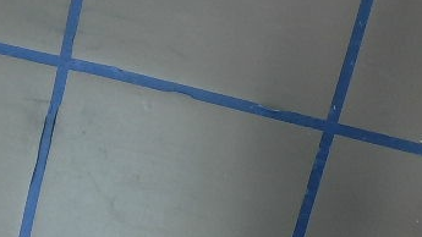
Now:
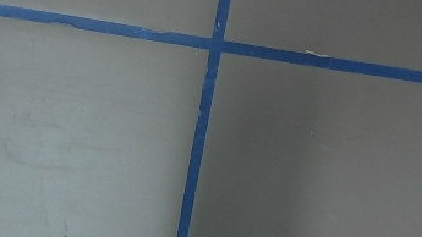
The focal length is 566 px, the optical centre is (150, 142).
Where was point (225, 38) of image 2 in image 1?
[340, 121]
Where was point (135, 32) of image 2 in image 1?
[251, 107]
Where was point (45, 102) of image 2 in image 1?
[156, 166]
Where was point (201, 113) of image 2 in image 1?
[308, 191]
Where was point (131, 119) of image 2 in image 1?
[238, 190]
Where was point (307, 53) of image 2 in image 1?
[421, 142]
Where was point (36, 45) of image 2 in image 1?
[153, 112]
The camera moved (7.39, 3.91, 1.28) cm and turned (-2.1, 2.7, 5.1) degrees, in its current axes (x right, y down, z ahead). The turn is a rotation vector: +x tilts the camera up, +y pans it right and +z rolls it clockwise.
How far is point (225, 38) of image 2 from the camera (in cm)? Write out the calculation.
Match in image 1: (340, 121)
Lens distortion: small
Corrected for the turn = (340, 121) rotated by (2.1, -2.7, -5.1) degrees = (308, 85)
Parallax in x = 308 - 225 = 83 px
Pixels from centre = 308 - 150 = 158 px
Depth = (focal length * move right - pixels from centre * move ahead) / parallax = (566 * 7.39 - 158 * 1.28) / 83 = (4182.74 - 202.24) / 83 = 3980.5 / 83 = 48.0 cm
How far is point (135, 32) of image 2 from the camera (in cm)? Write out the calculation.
Match in image 1: (251, 107)
Lens distortion: small
Corrected for the turn = (251, 107) rotated by (2.1, -2.7, -5.1) degrees = (220, 79)
Parallax in x = 220 - 135 = 85 px
Pixels from centre = 220 - 150 = 70 px
Depth = (focal length * move right - pixels from centre * move ahead) / parallax = (566 * 7.39 - 70 * 1.28) / 85 = (4182.74 - 89.6) / 85 = 4093.14 / 85 = 48.2 cm
